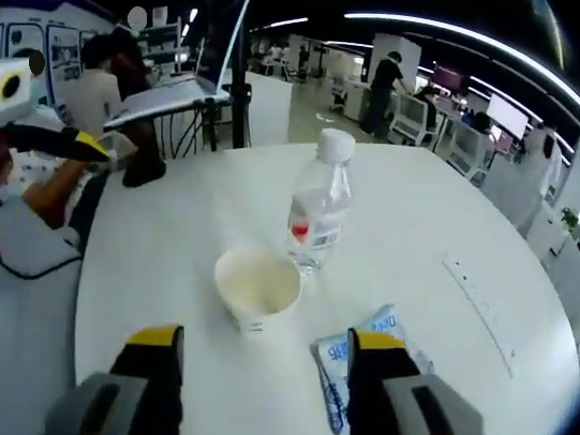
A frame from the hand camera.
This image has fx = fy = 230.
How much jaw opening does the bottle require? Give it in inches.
2.0 inches.
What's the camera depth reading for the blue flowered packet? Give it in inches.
7.8 inches.
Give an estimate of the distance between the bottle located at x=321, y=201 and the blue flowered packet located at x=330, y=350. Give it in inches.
5.9 inches.
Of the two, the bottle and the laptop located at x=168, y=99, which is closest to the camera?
The bottle.
